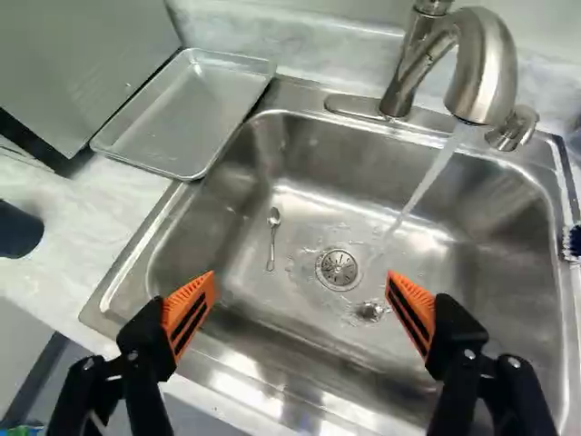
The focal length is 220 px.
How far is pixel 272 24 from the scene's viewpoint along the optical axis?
416 millimetres

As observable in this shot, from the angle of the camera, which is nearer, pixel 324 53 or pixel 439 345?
pixel 439 345

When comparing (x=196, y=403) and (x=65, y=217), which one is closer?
(x=196, y=403)

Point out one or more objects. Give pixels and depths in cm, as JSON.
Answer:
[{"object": "shallow metal tray", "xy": [186, 113], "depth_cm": 42.5}, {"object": "small spoon", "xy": [273, 238], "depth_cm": 53.7}, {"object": "faucet", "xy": [483, 76], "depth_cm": 16.2}, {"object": "drain", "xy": [338, 269], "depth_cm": 50.4}]

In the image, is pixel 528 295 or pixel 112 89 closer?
pixel 528 295

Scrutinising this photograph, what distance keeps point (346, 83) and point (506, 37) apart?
33.9 cm

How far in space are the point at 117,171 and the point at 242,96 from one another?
0.271 m

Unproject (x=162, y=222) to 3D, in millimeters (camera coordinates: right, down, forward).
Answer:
(-215, -8, 342)

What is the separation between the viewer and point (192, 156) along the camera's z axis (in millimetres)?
384

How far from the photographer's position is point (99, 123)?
37.2cm

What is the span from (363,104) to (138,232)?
1.490 ft

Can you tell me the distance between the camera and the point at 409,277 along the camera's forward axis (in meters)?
0.478

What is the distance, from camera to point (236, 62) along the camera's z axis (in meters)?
0.469

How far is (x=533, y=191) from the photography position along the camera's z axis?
343mm

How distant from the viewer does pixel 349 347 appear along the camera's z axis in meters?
0.436

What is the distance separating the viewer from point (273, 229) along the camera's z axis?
1.787 ft

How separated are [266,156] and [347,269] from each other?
12.55 inches

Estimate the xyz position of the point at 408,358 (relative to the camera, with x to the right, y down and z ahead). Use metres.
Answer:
(0.217, 0.257, 0.423)
